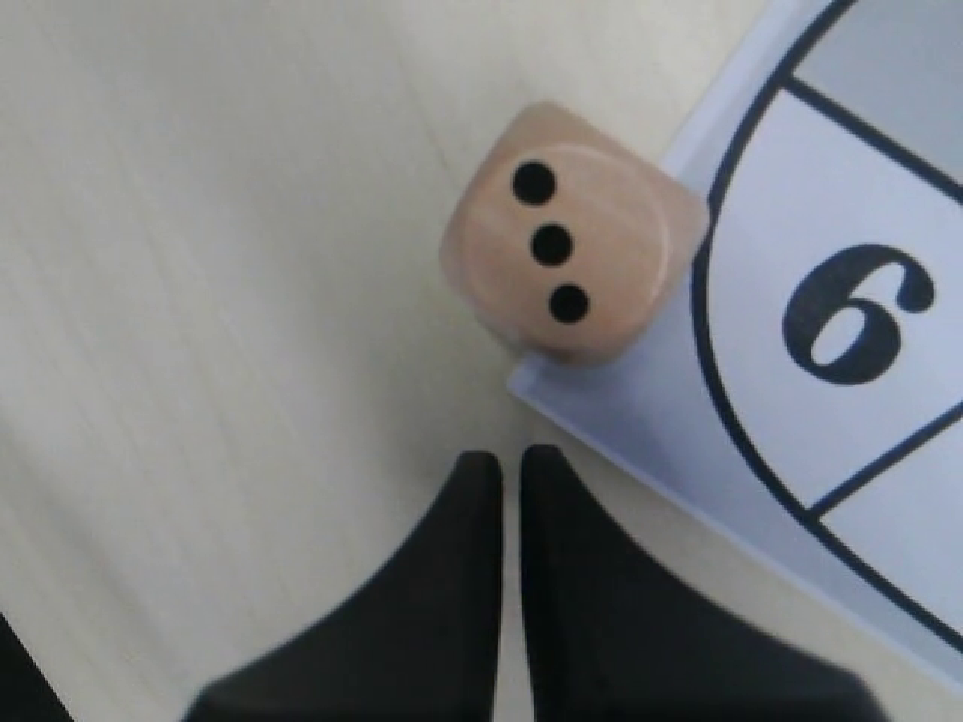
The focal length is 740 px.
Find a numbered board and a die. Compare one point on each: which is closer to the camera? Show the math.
Numbered board: pixel (843, 498), depth ≈ 12.7 cm
Die: pixel (575, 232), depth ≈ 9.6 cm
Compare the depths: 9.6 < 12.7
Closer: die
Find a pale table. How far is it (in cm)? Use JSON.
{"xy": [227, 226], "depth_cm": 13.3}
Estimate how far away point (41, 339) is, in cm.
14.3
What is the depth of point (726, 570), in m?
0.133
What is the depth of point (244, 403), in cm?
14.0
